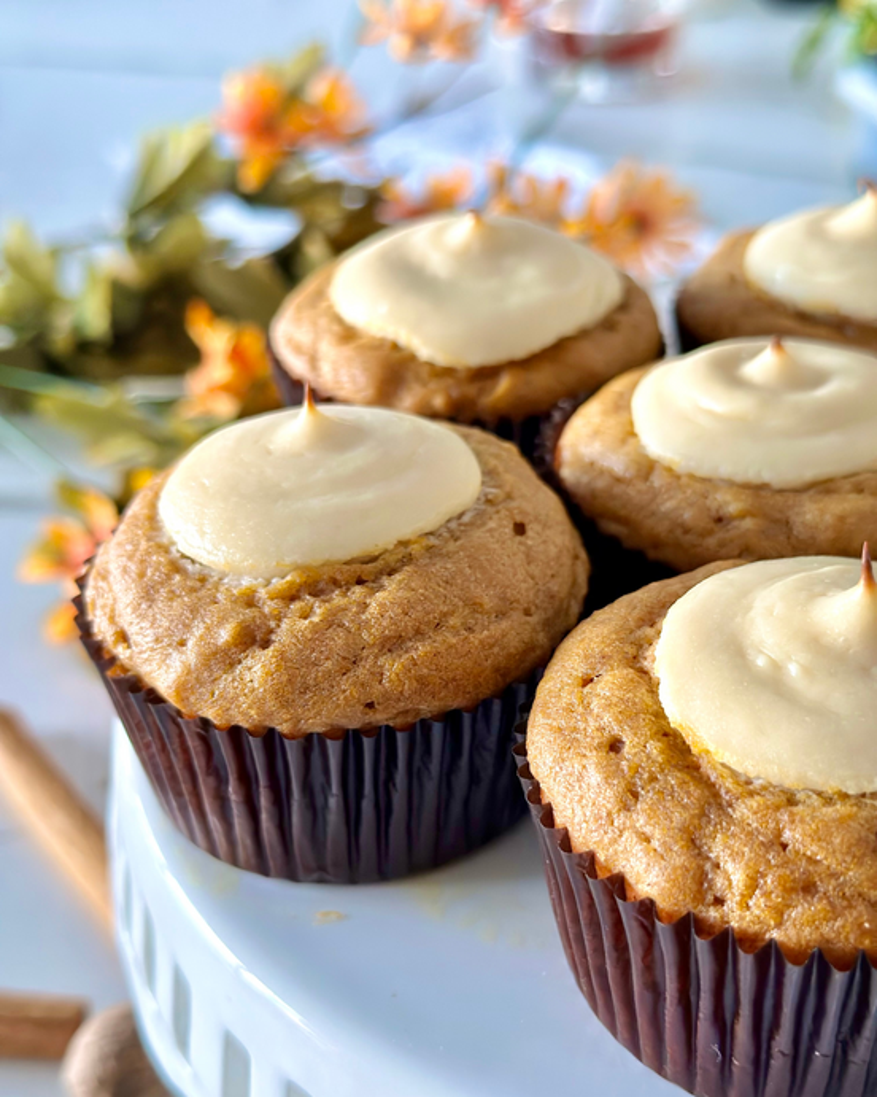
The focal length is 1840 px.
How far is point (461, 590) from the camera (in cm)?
26.2
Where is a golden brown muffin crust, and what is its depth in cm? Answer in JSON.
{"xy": [348, 614], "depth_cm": 25.6}
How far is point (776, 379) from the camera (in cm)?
28.2
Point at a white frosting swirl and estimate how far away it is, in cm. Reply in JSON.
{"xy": [315, 488], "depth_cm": 26.3}
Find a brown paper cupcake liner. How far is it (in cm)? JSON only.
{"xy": [328, 784], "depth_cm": 26.0}
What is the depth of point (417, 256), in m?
0.328
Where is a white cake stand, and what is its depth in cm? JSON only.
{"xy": [353, 976], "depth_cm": 25.0}
